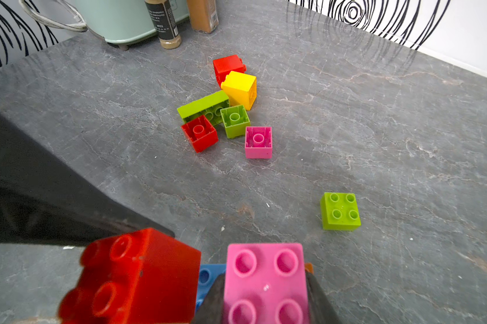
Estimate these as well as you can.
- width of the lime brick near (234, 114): 3.4 centimeters
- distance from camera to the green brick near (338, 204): 19.6 centimeters
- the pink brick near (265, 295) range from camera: 7.3 centimeters
